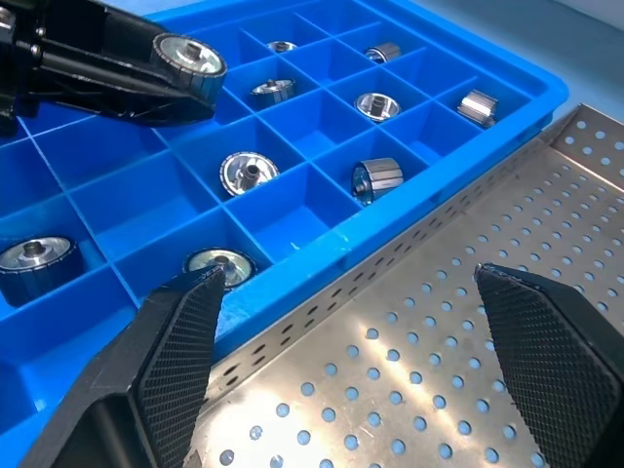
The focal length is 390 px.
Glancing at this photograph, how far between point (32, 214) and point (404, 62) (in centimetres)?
27.7

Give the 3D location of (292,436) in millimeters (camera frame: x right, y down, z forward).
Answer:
(-7, 96, 182)

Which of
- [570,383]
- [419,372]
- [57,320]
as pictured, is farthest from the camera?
[419,372]

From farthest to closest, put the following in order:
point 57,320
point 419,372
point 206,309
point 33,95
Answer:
1. point 419,372
2. point 57,320
3. point 33,95
4. point 206,309

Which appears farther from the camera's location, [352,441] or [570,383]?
[352,441]

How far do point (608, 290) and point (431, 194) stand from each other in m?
0.160

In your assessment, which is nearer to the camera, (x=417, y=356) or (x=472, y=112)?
(x=417, y=356)

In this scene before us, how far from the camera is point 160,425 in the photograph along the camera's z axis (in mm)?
64

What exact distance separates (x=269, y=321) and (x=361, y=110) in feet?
0.602

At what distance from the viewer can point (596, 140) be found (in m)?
0.311

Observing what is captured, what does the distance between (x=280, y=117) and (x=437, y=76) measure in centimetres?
14.6

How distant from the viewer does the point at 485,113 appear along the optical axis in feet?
0.925

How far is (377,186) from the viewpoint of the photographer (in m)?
0.233

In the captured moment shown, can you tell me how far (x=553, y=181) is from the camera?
31.1 centimetres

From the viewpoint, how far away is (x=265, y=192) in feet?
0.719

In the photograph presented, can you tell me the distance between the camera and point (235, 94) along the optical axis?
284 millimetres

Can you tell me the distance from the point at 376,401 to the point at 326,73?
0.260 meters

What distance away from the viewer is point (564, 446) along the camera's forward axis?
0.223 ft

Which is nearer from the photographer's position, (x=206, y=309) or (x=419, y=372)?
(x=206, y=309)

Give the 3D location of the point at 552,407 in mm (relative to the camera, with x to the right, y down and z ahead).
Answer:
(46, 32, 72)

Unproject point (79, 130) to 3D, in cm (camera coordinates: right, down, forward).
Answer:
(-13.2, -6.0, 21.9)

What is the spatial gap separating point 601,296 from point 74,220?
1.066 ft

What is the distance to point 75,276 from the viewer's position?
18.4 cm
